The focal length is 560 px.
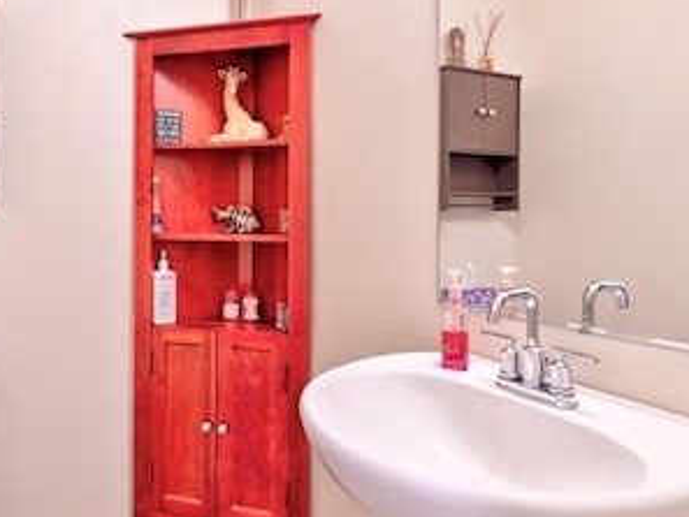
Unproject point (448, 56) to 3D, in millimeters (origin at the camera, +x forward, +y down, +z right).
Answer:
(1431, -509, 242)

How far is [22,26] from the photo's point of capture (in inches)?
65.9

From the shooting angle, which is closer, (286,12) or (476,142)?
(476,142)

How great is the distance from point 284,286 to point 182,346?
1.40ft

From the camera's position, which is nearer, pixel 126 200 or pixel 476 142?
pixel 476 142

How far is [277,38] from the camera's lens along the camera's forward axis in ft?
5.98

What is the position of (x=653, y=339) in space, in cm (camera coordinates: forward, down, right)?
(110, 13, 51)

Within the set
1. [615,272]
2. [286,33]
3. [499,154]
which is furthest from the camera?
[286,33]

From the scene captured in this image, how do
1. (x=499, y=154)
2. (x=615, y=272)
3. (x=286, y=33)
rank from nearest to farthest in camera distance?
(x=615, y=272) → (x=499, y=154) → (x=286, y=33)

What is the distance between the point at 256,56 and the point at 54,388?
1446 mm

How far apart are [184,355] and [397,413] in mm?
975

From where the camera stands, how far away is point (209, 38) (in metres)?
1.86

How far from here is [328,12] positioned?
1.78 metres

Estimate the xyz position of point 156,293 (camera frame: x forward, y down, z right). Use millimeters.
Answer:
(1942, 122, -691)

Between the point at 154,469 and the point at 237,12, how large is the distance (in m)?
1.76

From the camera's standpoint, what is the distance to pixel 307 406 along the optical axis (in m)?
1.11

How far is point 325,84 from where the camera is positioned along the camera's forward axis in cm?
180

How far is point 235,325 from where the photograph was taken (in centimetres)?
200

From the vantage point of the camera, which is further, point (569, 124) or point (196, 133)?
point (196, 133)

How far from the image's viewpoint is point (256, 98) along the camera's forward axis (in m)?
2.15

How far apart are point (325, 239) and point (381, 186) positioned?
0.30 meters

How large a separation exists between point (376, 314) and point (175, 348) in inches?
30.5

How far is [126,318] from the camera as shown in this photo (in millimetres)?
2001
